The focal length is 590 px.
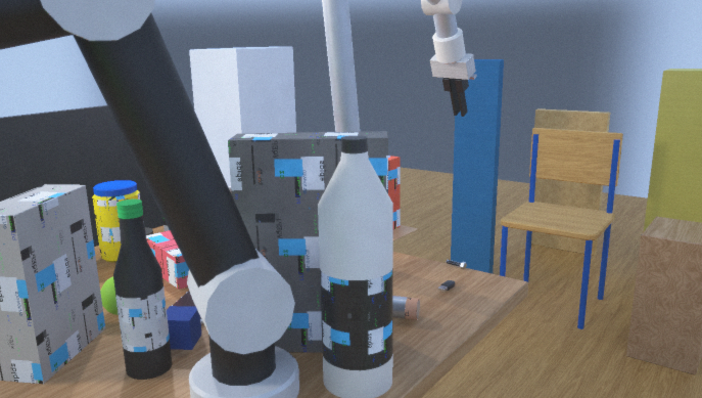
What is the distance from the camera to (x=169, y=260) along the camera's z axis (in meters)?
1.033

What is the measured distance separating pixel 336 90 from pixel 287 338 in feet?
1.362

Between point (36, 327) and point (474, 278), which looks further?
point (474, 278)

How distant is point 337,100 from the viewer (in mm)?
987

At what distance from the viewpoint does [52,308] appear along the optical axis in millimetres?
757

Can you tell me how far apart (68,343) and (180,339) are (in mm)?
150

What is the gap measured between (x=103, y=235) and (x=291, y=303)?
2.100 ft

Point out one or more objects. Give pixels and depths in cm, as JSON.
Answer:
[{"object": "block", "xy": [183, 326], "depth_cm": 81.6}, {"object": "bottle", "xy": [356, 276], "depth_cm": 66.6}, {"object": "box", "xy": [38, 279], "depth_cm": 72.8}]

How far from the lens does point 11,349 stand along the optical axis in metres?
0.734

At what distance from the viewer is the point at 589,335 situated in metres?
2.702

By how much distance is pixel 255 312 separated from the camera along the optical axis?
641 millimetres

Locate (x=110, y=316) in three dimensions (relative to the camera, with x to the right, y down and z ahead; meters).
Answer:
(-0.386, 0.189, 0.928)

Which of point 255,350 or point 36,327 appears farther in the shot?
point 36,327

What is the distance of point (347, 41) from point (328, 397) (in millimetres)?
553

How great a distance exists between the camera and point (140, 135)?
0.571m

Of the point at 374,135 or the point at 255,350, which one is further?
the point at 374,135

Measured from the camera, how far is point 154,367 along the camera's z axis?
0.753 metres

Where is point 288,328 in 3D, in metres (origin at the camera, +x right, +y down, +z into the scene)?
(-0.086, 0.179, 0.807)
